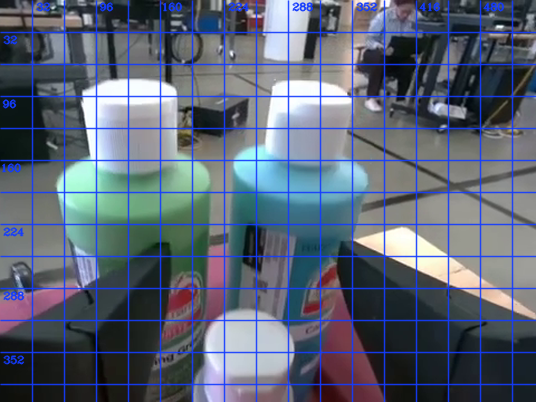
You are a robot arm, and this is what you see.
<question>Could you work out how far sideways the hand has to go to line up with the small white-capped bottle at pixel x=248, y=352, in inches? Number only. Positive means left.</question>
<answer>+0.2</answer>
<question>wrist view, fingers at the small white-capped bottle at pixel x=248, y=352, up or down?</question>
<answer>down</answer>
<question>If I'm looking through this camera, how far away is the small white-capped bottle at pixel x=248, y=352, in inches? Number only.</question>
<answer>4.2</answer>
